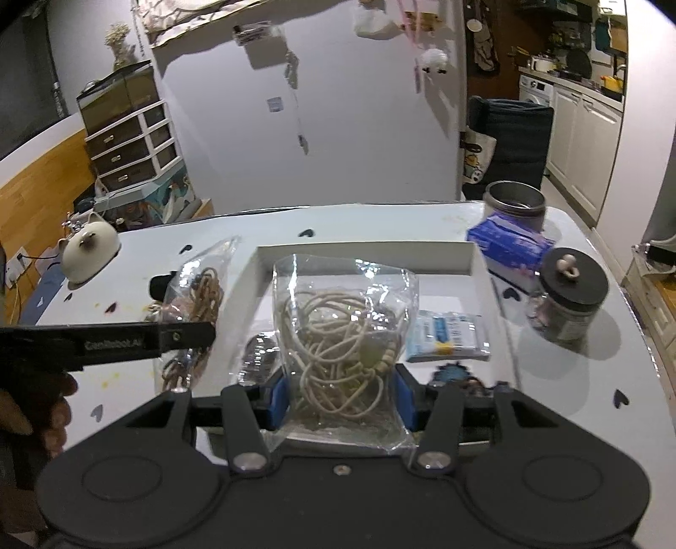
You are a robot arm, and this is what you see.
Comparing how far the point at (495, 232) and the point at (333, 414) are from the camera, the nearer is the point at (333, 414).
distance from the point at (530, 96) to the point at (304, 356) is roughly 307.3 cm
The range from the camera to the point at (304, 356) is 12.7 cm.
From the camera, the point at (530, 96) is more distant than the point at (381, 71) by 112.5 cm.
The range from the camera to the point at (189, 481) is 4.5 cm.
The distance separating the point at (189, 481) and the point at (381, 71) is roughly 118.1 cm.
